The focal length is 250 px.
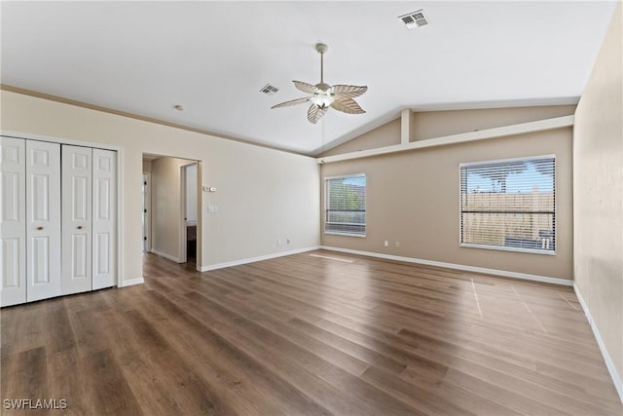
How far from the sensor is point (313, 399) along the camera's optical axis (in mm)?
1641

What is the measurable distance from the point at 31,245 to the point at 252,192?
3485mm

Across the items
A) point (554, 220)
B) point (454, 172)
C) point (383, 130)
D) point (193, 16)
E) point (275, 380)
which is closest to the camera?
point (275, 380)

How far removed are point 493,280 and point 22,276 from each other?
6897 millimetres

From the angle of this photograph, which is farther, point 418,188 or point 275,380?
point 418,188

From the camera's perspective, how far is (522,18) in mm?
2516

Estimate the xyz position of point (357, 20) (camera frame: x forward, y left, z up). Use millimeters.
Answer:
(2756, -508, 2052)

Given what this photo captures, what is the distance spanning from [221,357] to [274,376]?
55cm

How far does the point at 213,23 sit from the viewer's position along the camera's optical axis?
268cm

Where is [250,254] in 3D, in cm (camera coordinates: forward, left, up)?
(570, 138, -106)

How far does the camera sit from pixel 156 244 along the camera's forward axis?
22.0 ft

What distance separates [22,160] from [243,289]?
10.8 ft

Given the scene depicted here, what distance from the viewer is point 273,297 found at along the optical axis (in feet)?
11.5

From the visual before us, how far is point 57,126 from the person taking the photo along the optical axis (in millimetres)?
3439

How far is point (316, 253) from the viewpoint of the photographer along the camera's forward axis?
6.68 meters

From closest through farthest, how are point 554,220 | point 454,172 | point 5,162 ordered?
point 5,162 < point 554,220 < point 454,172

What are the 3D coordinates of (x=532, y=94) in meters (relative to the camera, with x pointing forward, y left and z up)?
(4.07, -3.59, 1.83)

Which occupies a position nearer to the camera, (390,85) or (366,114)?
(390,85)

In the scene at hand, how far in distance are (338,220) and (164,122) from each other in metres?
4.74

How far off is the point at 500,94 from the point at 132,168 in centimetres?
621

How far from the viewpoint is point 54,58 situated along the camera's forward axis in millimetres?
2883

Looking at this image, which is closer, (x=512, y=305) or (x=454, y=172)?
(x=512, y=305)

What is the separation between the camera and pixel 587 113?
2.85 metres
